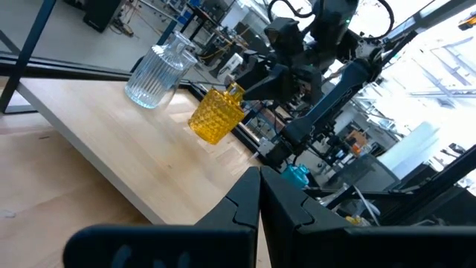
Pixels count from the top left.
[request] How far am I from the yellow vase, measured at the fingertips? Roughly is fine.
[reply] 11 in
